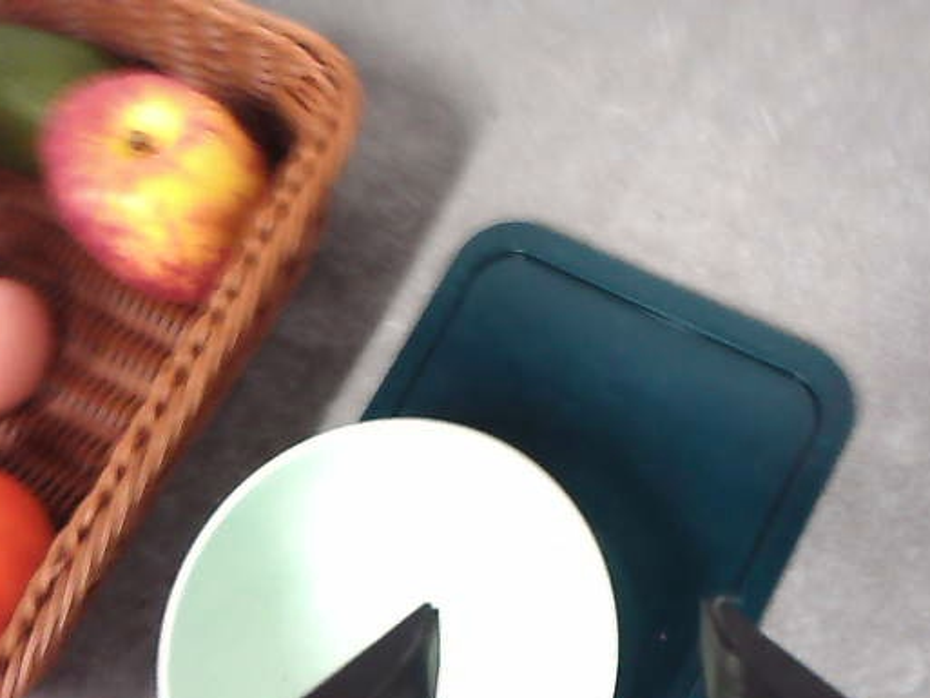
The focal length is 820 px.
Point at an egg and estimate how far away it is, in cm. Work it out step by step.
Position in the image: (13, 334)
Edges: (12, 280), (12, 410)
Size in pixels = 410 − 280 = 130 px
True size ≈ 4.8 cm
Depth = focal length × true size ÷ size in pixels = 820 × 4.8 ÷ 130 = 30.3 cm
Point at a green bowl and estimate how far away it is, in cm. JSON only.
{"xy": [379, 517], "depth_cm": 27.3}
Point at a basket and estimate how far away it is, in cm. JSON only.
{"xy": [102, 412], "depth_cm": 31.7}
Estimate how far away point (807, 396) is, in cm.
29.0
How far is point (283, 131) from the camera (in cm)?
30.7
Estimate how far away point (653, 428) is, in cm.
29.5
